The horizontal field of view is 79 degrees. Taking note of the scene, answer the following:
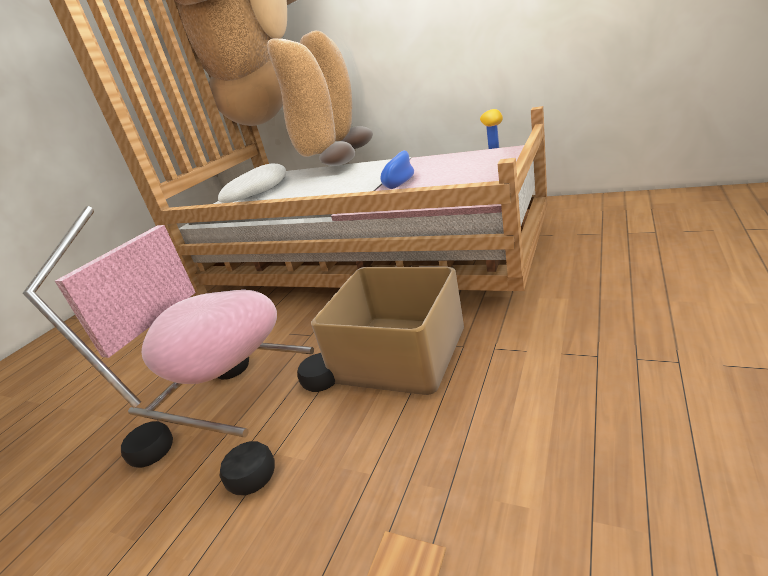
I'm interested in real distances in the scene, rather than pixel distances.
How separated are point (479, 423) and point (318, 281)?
47.89 inches

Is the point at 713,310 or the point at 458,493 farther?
the point at 713,310

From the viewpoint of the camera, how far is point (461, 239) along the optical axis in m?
1.982

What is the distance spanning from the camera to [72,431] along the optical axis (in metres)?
2.030

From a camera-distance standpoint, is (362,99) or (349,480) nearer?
(349,480)

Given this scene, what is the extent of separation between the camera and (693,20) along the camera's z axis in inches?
97.95

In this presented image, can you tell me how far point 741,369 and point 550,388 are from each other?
61.8 cm

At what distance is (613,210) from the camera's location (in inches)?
111.72

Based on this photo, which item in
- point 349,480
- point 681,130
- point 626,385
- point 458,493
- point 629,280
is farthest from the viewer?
point 681,130

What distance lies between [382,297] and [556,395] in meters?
0.903

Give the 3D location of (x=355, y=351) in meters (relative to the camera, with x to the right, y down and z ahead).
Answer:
(-0.110, 0.245, 1.785)

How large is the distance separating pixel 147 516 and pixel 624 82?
10.507 ft

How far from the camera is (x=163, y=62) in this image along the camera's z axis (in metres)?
2.625

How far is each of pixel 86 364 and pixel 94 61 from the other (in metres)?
1.560

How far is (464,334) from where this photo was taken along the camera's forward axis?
205.0 cm

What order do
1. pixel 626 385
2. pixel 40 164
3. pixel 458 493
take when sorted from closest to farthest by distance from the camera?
1. pixel 458 493
2. pixel 626 385
3. pixel 40 164

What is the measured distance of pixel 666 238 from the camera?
7.909ft

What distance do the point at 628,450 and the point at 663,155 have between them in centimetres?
221.5

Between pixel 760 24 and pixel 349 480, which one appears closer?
pixel 349 480

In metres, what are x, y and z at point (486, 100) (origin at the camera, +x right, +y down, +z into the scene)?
(0.683, -1.250, 3.089)

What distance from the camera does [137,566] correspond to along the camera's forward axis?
1382 mm

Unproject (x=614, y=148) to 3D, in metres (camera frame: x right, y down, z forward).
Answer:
(1.466, -0.887, 2.947)

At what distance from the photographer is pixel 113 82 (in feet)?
7.749
